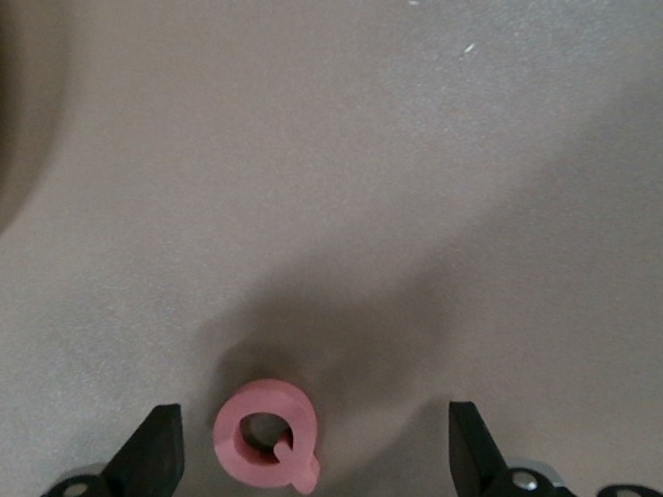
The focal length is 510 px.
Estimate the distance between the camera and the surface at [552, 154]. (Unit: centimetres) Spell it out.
Fifteen centimetres.
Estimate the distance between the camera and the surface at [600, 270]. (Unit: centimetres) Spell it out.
Fifteen centimetres.
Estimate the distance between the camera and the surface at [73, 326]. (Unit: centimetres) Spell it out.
Seventeen centimetres.
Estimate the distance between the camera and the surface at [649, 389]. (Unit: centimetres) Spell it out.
Sixteen centimetres.
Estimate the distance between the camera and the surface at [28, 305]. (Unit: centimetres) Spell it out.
Seventeen centimetres.
